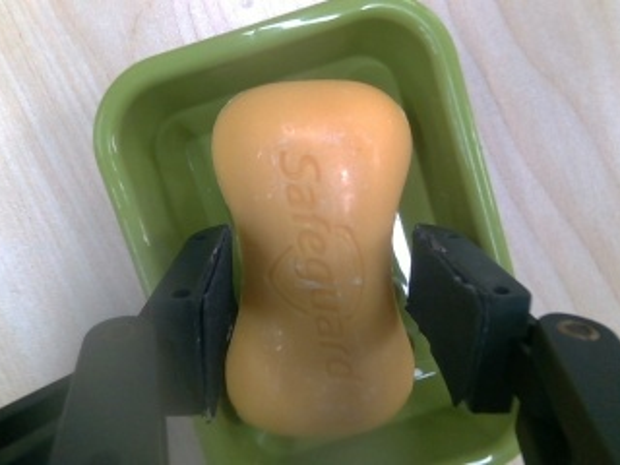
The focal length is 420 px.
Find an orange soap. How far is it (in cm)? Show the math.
Pixel: (312, 140)
Edges: (310, 81), (316, 434)
Apparent span = sqrt((316 - 310)**2 + (434 - 81)**2) = 353 px
Real span ~ 7.3 cm
Distance from the camera = focal length * real span / apparent span = 420 * 7.3 / 353 = 8.7 cm
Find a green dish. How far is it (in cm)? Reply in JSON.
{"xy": [372, 43], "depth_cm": 11.1}
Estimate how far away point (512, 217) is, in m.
0.143
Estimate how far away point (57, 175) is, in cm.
13.7
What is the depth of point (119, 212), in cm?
10.4
